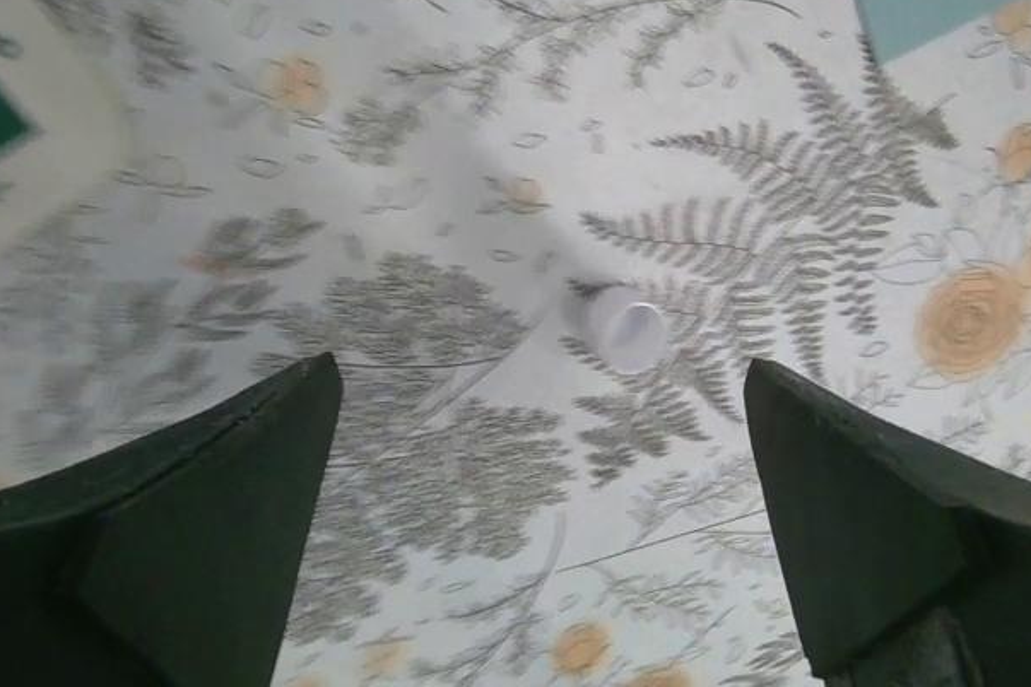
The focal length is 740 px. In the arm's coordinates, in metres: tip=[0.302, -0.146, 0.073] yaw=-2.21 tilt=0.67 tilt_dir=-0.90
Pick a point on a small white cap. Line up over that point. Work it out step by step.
Small white cap: pixel (621, 318)
Where the gripper would land: (492, 297)
Gap right in the image ≈ 0.038 m
Gap up in the image ≈ -0.008 m
Image right, in the arm's axes = (cos(yaw), sin(yaw)) = (cos(-2.21), sin(-2.21)) = (-0.597, -0.803)
Image up, in the arm's axes = (-sin(yaw), cos(yaw)) = (0.803, -0.597)
Move = gap right * image right + gap up * image up = 0.038 * (-0.597, -0.803) + (-0.008) * (0.803, -0.597) = (-0.029, -0.026) m
Target = tip + move = (0.302, -0.146) + (-0.029, -0.026) = (0.273, -0.172) m
Length of the move = sqrt((-0.029)^2 + (-0.026)^2) = 0.039 m
Already lined up (within 0.02 m)? 0.039 >= 0.02, so no
